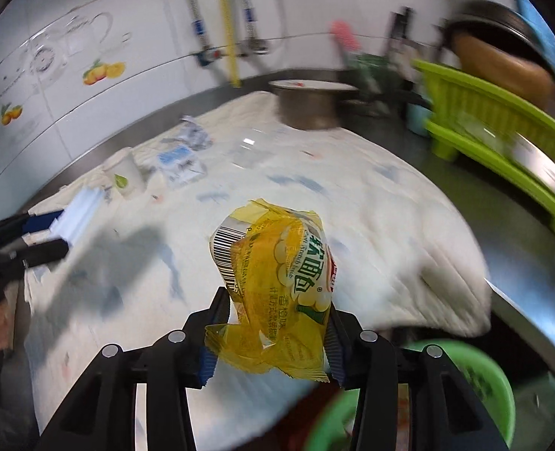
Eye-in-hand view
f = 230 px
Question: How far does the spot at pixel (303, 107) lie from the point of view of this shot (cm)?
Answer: About 42cm

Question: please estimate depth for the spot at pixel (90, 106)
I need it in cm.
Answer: About 33cm

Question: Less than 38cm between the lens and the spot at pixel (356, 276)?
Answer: Yes

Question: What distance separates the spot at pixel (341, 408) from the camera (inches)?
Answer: About 6in

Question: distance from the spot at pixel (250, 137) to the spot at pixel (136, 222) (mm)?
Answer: About 289mm

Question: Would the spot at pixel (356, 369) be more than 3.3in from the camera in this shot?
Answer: No

